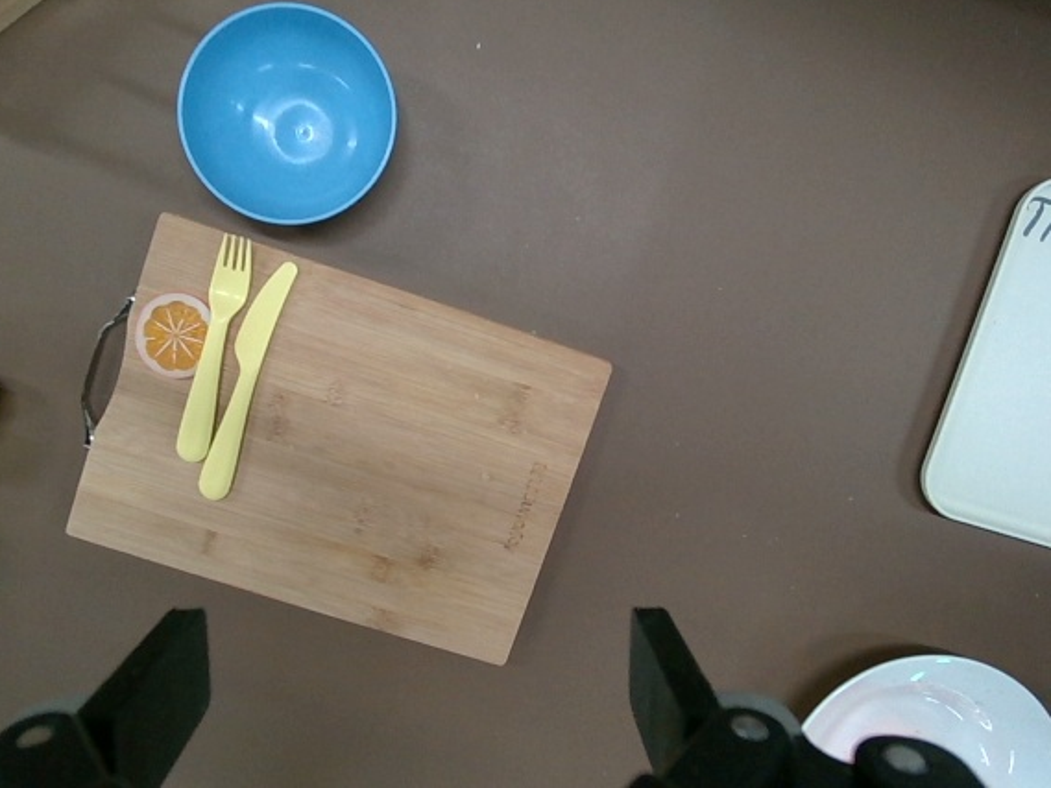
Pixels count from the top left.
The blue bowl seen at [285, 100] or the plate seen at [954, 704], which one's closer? blue bowl
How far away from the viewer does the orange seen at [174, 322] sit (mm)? 490
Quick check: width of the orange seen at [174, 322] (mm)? 47
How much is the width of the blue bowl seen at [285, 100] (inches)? 5.3
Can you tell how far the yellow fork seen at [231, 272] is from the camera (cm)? 48.7
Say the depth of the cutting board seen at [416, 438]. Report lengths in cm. 50.6
